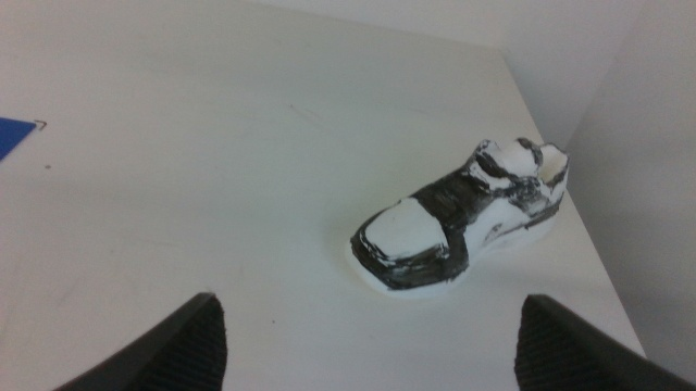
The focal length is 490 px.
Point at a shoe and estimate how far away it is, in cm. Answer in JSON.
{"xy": [462, 218], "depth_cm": 27.9}
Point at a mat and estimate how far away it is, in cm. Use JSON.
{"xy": [16, 134], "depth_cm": 34.4}
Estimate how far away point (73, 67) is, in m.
0.428
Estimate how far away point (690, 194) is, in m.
0.473
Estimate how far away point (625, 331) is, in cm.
29.4
